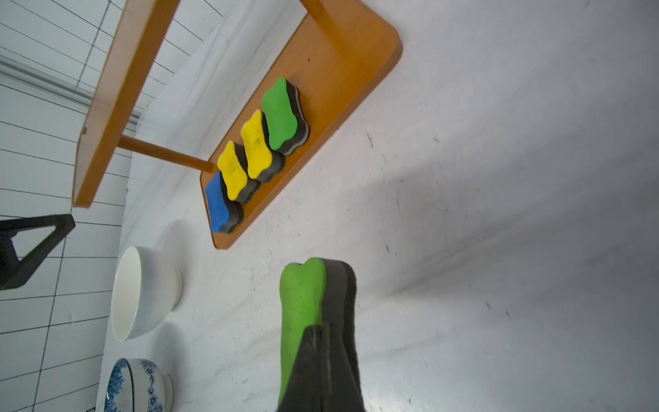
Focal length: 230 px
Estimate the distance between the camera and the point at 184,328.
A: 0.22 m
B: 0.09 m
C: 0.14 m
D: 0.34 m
D
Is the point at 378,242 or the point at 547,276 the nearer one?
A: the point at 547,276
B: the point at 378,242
A
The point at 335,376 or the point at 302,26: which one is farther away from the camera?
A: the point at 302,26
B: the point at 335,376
A
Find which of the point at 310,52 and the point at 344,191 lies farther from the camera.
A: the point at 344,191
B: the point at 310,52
B
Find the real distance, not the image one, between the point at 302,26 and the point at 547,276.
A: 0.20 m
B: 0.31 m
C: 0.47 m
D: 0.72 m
B
